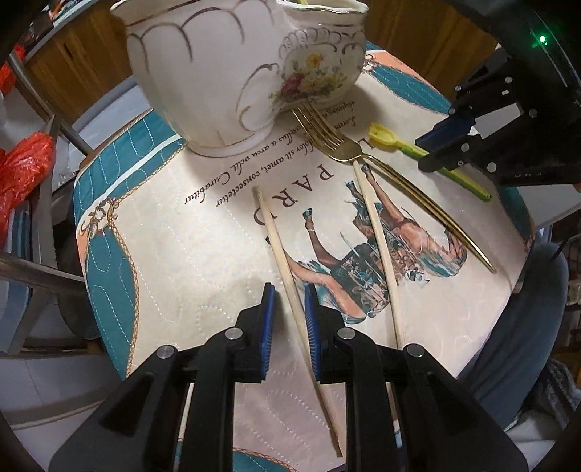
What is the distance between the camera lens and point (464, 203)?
14.6cm

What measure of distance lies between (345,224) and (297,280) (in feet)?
0.152

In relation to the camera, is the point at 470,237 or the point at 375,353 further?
the point at 470,237

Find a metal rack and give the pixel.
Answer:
[39, 217]

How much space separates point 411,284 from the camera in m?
0.127

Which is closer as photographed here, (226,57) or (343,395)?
(226,57)

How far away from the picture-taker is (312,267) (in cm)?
13.1

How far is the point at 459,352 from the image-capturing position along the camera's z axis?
11.1 centimetres

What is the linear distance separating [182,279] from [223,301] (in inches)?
1.19

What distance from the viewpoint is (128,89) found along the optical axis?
909 mm

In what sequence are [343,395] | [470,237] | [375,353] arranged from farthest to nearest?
[470,237] → [343,395] → [375,353]

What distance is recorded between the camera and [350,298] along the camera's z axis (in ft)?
0.411

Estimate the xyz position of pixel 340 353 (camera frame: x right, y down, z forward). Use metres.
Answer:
(0.019, 0.042, 0.072)

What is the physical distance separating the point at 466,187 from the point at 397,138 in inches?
3.12

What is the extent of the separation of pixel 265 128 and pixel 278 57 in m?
0.061

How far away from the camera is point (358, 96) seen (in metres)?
0.178

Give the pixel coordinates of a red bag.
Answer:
(21, 170)

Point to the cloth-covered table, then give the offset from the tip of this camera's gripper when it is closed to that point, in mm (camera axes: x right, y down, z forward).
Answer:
[163, 225], offset (-85, -43, 6)

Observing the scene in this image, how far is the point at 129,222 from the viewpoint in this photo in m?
0.136

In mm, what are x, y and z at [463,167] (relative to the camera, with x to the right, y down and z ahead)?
(168, -68, 157)

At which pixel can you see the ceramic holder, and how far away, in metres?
(203,73), 0.076 metres
